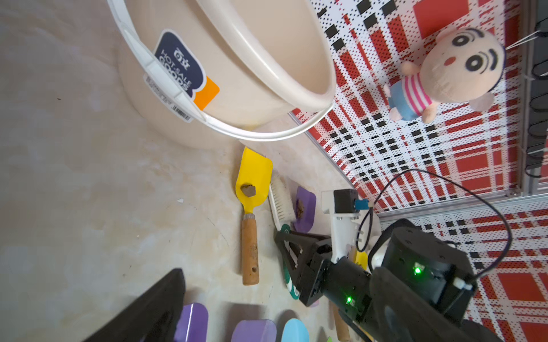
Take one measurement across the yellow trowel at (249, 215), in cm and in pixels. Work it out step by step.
True size ~ 18.0 cm
Edges: (242, 274), (257, 153)
Size in pixels = sqrt((257 - 242)**2 + (274 - 153)**2) = 122 px
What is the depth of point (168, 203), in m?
0.226
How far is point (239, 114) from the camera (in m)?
0.177
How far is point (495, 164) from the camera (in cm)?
58.1
